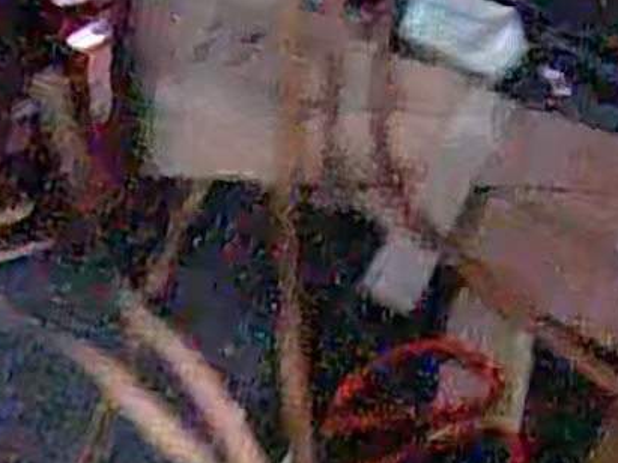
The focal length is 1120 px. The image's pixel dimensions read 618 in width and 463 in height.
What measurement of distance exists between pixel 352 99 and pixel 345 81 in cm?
1.5

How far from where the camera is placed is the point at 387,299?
2.409 ft

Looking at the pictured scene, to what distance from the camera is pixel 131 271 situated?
74.8cm

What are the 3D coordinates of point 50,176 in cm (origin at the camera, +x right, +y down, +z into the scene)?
(-17.0, -3.8, 78.0)

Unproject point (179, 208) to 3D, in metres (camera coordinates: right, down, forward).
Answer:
(-0.085, -0.016, 0.773)

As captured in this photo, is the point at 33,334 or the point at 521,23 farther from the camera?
the point at 521,23

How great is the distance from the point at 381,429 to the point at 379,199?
16.1cm

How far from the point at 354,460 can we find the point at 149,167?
25.6cm

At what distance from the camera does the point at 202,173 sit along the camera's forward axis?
79.8 cm

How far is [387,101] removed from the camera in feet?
2.629

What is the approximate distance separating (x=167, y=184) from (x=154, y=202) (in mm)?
18

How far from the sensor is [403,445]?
68.1 cm

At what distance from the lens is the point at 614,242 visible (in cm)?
69.3

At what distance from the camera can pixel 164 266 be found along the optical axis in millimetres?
751

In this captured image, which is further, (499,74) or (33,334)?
(499,74)

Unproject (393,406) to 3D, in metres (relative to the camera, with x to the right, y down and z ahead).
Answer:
(0.052, 0.107, 0.696)

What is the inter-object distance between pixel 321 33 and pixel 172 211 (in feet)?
0.582

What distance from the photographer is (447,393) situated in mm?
696

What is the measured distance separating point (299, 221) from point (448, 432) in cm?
17.6

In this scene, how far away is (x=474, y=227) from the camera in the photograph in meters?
0.739
